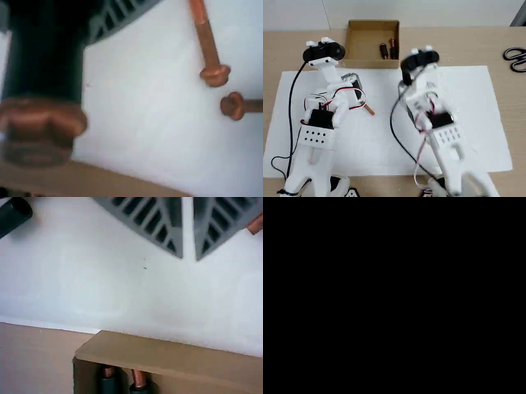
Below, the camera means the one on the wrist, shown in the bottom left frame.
Along the viewing direction, how far away is the point at column 25, row 306 (m)? Digits only.
0.201
What depth would a depth sensor at the camera report for the point at column 10, row 347 (m)? Digits only.
0.201
Checking: how far is the point at column 20, row 362 from my camera right now (m)? Digits only.
0.201
